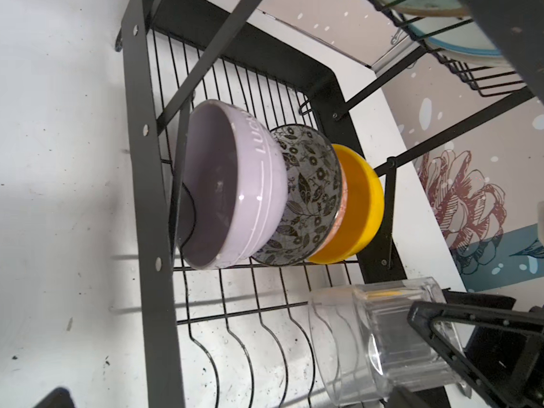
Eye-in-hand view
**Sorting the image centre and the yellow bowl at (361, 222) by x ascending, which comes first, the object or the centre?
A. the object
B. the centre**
B.

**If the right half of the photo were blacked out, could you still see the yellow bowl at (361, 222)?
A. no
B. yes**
A.

